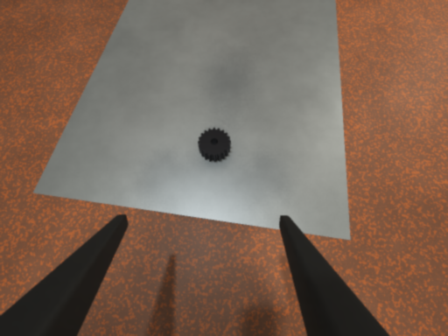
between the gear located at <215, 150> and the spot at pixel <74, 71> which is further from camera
the spot at pixel <74, 71>
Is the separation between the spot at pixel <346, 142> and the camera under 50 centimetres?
yes
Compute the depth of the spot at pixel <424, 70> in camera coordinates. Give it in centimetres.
approximately 26.5 centimetres
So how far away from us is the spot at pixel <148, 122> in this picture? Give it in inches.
approximately 9.4 inches
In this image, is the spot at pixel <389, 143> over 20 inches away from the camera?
no
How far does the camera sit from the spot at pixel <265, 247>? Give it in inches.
approximately 7.5 inches
